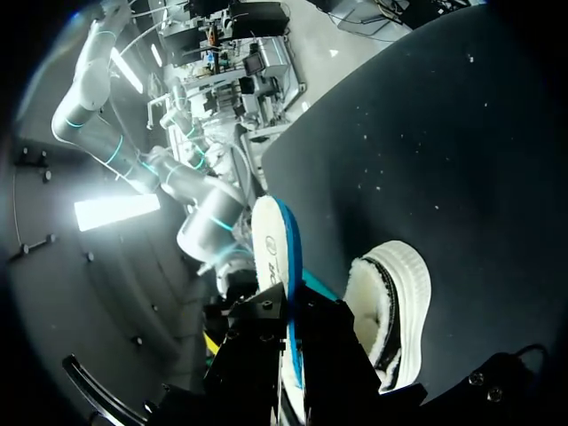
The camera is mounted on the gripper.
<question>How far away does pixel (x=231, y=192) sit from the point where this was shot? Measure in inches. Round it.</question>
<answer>15 inches</answer>
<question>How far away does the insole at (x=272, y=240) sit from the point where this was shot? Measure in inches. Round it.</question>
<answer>4 inches</answer>
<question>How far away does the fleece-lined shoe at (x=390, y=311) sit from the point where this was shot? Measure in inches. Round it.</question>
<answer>5 inches</answer>
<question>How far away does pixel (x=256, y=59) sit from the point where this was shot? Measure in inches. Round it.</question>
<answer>49 inches</answer>
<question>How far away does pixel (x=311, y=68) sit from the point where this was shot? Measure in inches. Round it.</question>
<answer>47 inches</answer>
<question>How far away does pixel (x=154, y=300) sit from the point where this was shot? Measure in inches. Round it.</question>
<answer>99 inches</answer>
